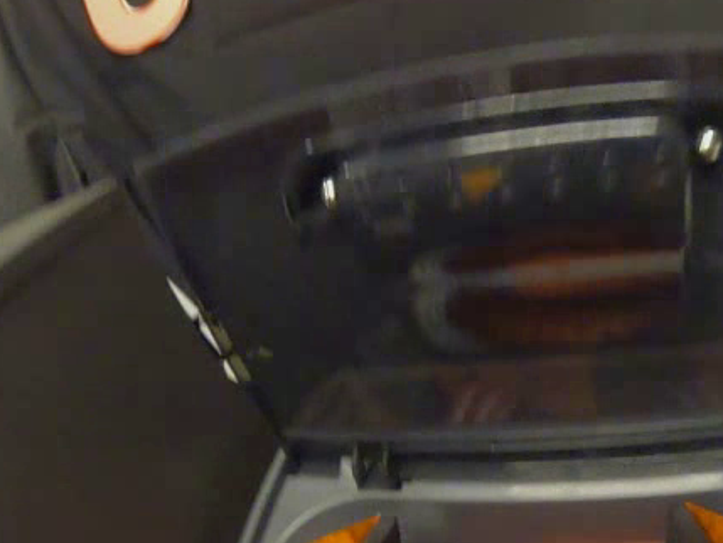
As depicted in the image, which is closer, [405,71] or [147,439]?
[147,439]

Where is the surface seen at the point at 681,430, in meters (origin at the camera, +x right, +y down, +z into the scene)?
(0.184, 0.110, 0.268)

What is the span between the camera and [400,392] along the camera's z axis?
323 millimetres

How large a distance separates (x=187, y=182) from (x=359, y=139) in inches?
4.17

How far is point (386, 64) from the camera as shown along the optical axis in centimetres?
70.3

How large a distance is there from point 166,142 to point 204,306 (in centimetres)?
71.9

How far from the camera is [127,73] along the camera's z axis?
870 millimetres

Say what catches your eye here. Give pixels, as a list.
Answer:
- washing machine [314, 506]

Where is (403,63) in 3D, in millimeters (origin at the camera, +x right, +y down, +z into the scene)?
(40, -324, 693)

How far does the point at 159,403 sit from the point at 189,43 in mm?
719

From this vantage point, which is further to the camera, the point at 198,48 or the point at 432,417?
the point at 198,48

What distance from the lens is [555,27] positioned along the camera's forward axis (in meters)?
0.587

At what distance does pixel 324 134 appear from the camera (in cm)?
25.4

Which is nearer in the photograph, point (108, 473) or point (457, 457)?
point (108, 473)

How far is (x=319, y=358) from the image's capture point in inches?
13.00

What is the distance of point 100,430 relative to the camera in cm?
26.7

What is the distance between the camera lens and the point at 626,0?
52.9cm

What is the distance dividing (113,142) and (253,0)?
0.456 m
